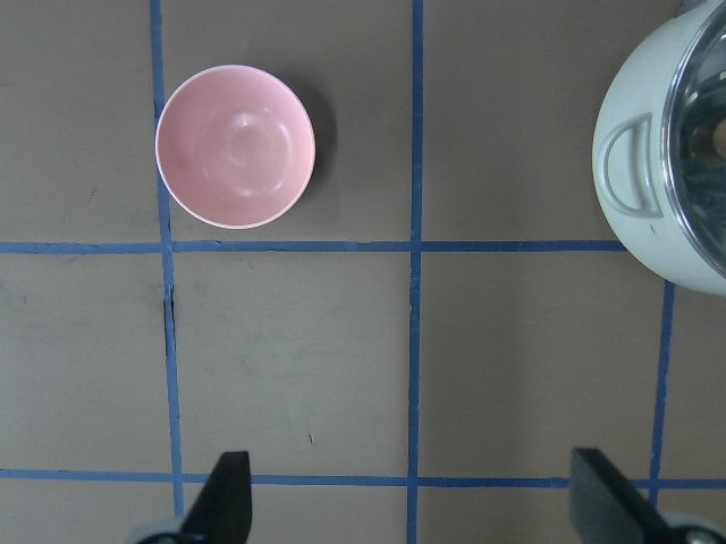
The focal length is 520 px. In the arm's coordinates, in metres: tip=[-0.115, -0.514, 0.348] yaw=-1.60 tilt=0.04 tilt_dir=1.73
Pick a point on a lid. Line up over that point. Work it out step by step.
Lid: pixel (694, 118)
Where the gripper would land: (393, 292)
Error right in the picture ≈ 0.245 m
Error up in the picture ≈ 0.150 m
Picture right, in the arm's axes = (cos(yaw), sin(yaw)) = (cos(-1.60), sin(-1.60)) = (-0.029, -1.000)
Picture up, in the arm's axes = (-sin(yaw), cos(yaw)) = (1.000, -0.029)
Move = error right × picture right + error up × picture up = 0.245 × (-0.029, -1.000) + 0.150 × (1.000, -0.029) = (0.143, -0.249) m
Goal = tip + move = (-0.115, -0.514) + (0.143, -0.249) = (0.028, -0.763) m
Length of the move = √(0.143² + (-0.249)²) = 0.287 m
Lined up before moving (within 0.02 m)? 0.287 ≥ 0.02, so no
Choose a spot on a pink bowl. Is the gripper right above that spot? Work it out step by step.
Pink bowl: pixel (235, 138)
Where the gripper would land: (393, 292)
Error right in the picture ≈ -0.144 m
Error up in the picture ≈ 0.146 m
Picture right, in the arm's axes = (cos(yaw), sin(yaw)) = (cos(-1.60), sin(-1.60)) = (-0.029, -1.000)
Picture up, in the arm's axes = (-sin(yaw), cos(yaw)) = (1.000, -0.029)
Move = error right × picture right + error up × picture up = -0.144 × (-0.029, -1.000) + 0.146 × (1.000, -0.029) = (0.150, 0.140) m
Goal = tip + move = (-0.115, -0.514) + (0.150, 0.140) = (0.035, -0.374) m
Length of the move = √(0.150² + 0.140²) = 0.205 m
Lined up (within 0.02 m)? 0.205 ≥ 0.02, so no
